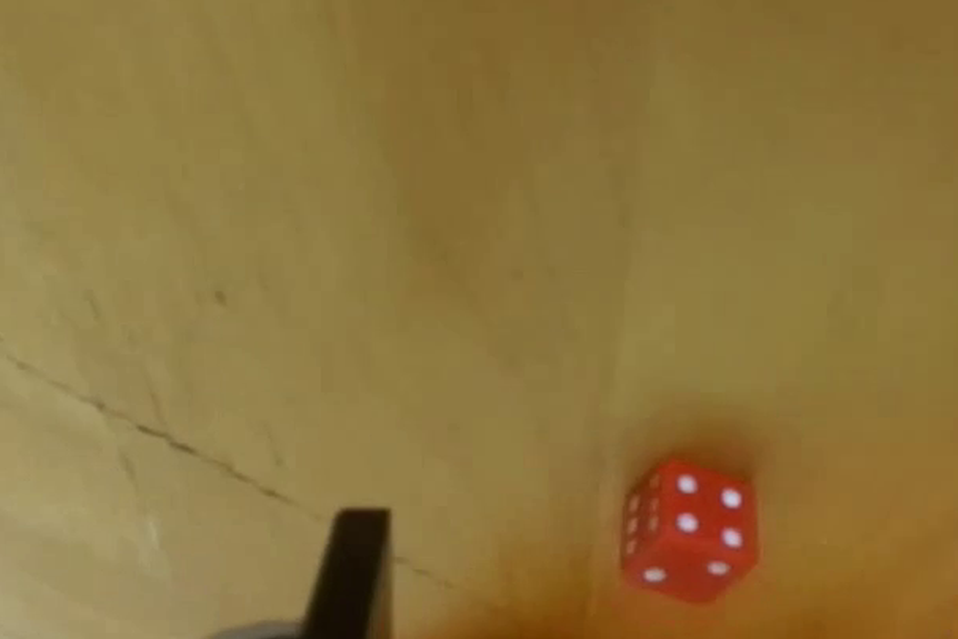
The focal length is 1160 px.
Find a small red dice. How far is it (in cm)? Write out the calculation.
Location: (688, 533)
Opposite edges: (624, 512), (755, 552)
Apparent size = sqrt((755 - 624)^2 + (552 - 512)^2) = 137 px
Physical size ≈ 2.1 cm
Distance = focal length * physical size / apparent size = 1160 * 2.1 / 137 = 17.8 cm
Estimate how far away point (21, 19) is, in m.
0.128
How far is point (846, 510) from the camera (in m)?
0.181
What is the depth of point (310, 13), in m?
0.123
